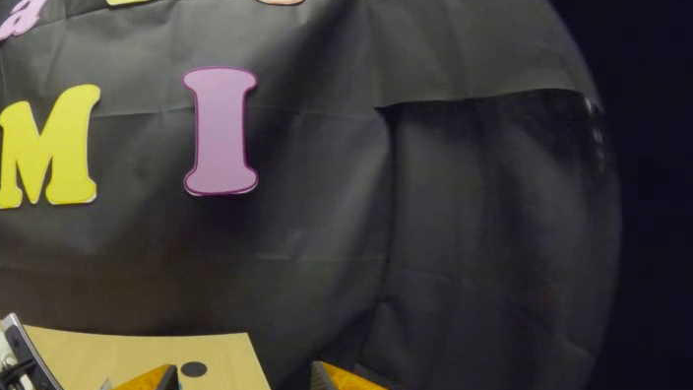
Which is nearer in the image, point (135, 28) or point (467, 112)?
point (135, 28)

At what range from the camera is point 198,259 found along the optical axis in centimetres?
66.4

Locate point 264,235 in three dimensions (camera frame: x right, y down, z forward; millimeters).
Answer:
(-202, 115, 755)

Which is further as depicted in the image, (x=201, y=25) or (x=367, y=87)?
(x=367, y=87)

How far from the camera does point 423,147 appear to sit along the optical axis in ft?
3.226

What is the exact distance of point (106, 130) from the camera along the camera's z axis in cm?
59.0

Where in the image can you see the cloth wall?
[303, 244]

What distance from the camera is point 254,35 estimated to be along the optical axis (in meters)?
0.779

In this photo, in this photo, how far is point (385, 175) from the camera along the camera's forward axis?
0.991 m

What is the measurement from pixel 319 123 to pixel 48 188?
74.8cm

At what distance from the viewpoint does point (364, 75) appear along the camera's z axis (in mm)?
1002

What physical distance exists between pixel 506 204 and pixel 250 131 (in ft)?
2.385

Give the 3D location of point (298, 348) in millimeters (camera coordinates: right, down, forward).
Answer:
(-113, 498, 808)

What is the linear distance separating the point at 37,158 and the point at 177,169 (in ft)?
1.281

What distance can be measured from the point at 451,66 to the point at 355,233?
682 mm

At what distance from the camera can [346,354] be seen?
0.922m

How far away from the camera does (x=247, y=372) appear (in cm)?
51.2
